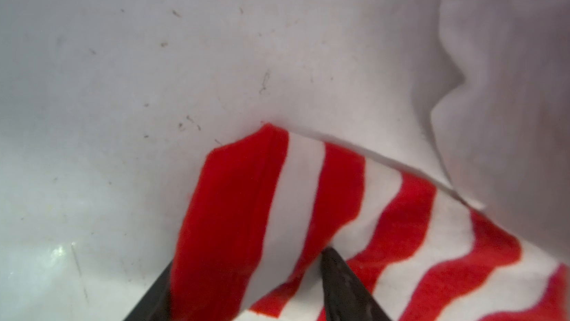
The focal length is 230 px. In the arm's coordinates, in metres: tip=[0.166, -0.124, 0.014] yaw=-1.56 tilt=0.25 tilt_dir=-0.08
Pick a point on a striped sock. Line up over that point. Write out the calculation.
Striped sock: pixel (291, 206)
Going straight down, the gripper lands at: (259, 261)
Gap right in the picture ≈ 0.011 m
Gap up in the picture ≈ 0.028 m
Picture right, in the arm's axes = (cos(yaw), sin(yaw)) = (cos(-1.56), sin(-1.56)) = (0.011, -1.000)
Picture up, in the arm's axes = (-sin(yaw), cos(yaw)) = (1.000, 0.011)
Move = gap right * picture right + gap up * picture up = 0.011 * (0.011, -1.000) + 0.028 * (1.000, 0.011) = (0.028, -0.011) m
Goal = tip + move = (0.166, -0.124) + (0.028, -0.011) = (0.194, -0.135) m
Distance to move = sqrt(0.028^2 + (-0.011)^2) = 0.030 m
Lined up before moving (within 0.02 m)? 0.030 >= 0.02, so no
